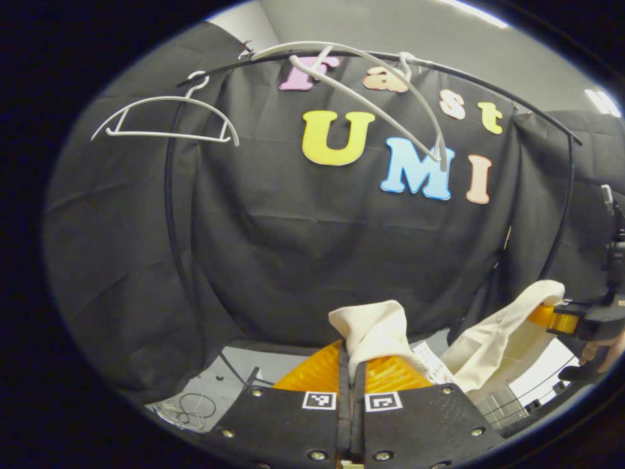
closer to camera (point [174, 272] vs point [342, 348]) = point [342, 348]
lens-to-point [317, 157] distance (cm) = 97.2
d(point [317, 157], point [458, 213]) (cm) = 88.0
